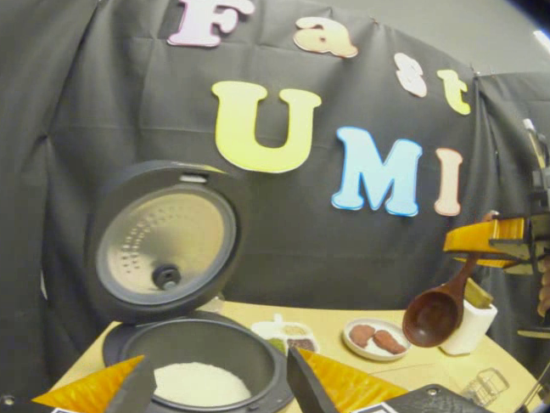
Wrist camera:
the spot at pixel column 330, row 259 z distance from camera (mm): 913
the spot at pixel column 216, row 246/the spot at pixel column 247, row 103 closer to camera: spot at pixel column 216, row 246
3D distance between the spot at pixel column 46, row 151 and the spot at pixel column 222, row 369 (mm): 845
